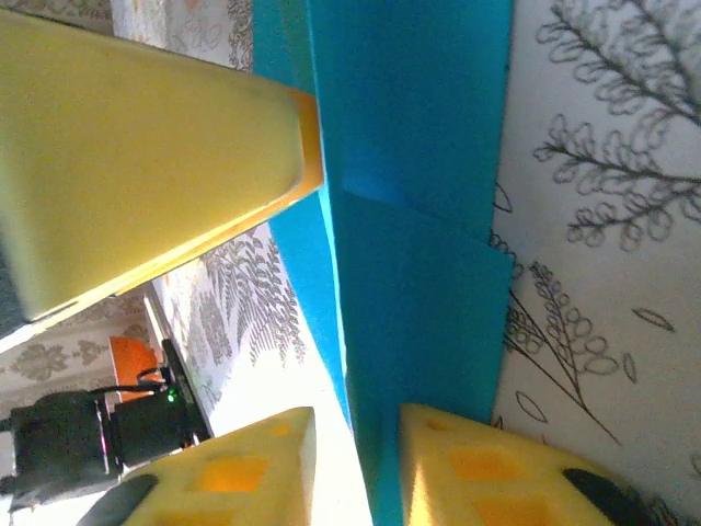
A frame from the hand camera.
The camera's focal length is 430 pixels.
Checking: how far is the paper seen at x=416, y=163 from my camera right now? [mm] 76 millimetres.
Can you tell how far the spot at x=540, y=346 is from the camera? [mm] 71 millimetres.
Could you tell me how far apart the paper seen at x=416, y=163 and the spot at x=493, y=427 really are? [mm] 49 millimetres.
